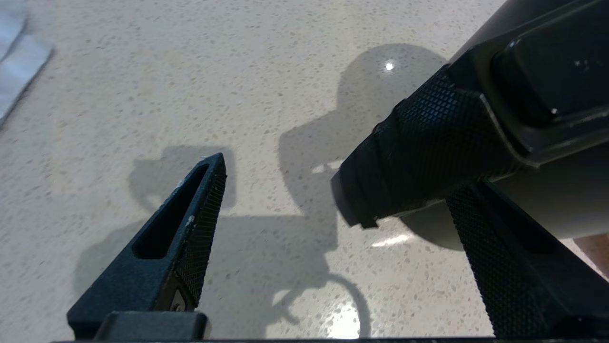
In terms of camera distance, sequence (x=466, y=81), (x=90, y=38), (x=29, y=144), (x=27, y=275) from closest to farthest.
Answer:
(x=466, y=81), (x=27, y=275), (x=29, y=144), (x=90, y=38)

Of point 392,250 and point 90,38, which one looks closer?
point 392,250

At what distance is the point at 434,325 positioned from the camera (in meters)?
0.217

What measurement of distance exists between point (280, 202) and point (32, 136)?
0.196 m

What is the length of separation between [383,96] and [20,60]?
0.298 meters

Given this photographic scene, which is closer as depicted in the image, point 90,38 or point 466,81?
point 466,81

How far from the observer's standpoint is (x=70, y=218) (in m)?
0.216

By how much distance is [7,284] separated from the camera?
200mm

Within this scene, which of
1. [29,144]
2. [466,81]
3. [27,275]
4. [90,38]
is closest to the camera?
[466,81]

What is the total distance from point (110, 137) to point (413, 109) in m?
0.232

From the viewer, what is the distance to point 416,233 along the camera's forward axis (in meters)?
0.234

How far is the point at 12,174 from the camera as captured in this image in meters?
0.220

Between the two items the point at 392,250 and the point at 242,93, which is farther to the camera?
the point at 242,93

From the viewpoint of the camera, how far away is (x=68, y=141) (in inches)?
9.09

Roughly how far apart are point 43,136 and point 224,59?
0.152 meters

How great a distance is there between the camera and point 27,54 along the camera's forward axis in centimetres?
24.4

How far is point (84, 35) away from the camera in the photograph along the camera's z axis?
0.256 meters

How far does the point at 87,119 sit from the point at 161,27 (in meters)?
0.101

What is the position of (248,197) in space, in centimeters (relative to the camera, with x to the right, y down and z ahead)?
(-4.2, 2.0, 23.2)

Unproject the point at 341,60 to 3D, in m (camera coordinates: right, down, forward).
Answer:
(0.035, -0.100, 0.272)

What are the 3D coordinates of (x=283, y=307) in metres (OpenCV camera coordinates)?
(-0.014, 0.096, 0.212)

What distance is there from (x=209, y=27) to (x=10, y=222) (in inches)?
8.39

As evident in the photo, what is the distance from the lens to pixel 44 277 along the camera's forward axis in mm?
203
